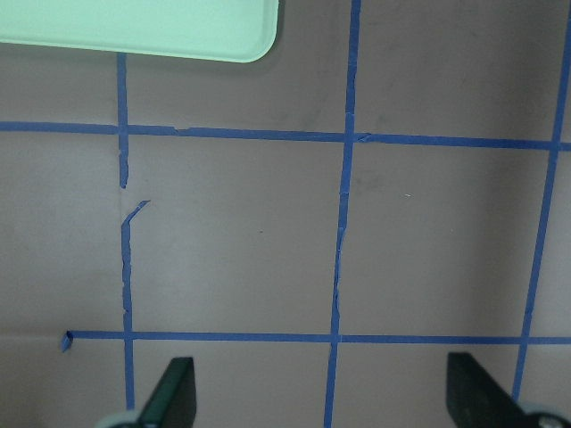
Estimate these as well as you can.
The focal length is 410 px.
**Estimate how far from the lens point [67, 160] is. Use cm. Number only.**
44.6

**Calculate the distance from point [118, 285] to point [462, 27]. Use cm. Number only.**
47.2

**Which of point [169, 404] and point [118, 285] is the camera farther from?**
point [118, 285]

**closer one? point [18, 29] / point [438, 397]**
point [18, 29]

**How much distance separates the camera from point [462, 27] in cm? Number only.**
43.8

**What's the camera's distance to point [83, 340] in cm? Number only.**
48.1

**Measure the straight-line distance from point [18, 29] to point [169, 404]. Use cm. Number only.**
45.6

